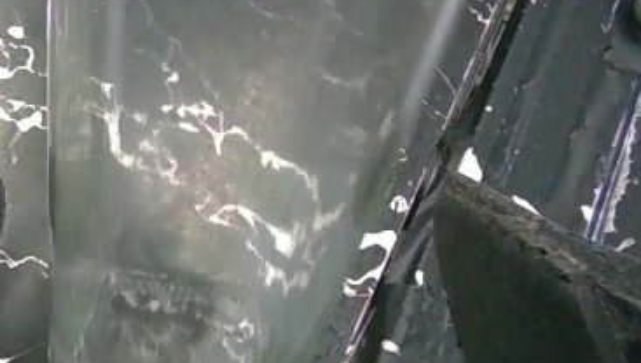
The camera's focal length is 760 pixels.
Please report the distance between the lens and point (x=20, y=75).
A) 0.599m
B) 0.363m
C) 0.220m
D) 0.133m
C
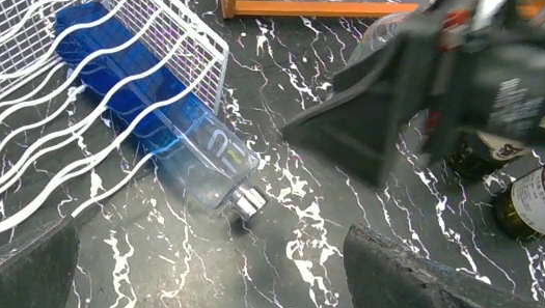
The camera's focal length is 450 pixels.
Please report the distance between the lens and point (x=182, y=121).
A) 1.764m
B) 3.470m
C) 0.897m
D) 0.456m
D
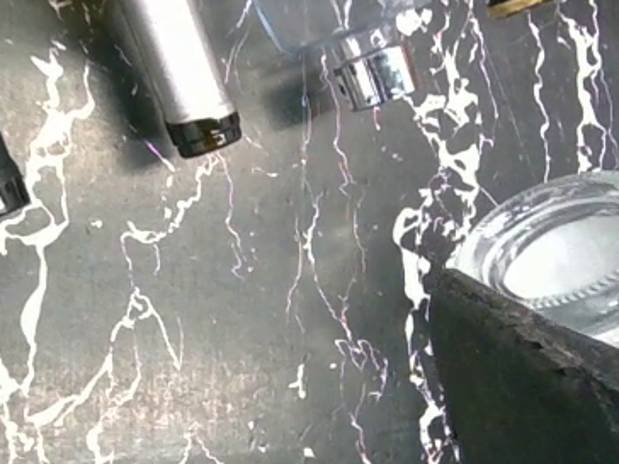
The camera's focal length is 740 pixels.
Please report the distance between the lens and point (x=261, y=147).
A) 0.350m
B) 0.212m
A
